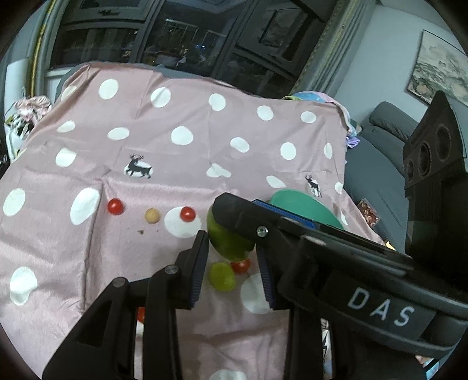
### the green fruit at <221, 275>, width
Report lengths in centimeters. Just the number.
3.6

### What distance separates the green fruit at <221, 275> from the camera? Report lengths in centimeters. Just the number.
22.5

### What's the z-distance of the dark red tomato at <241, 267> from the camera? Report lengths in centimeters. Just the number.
25.9

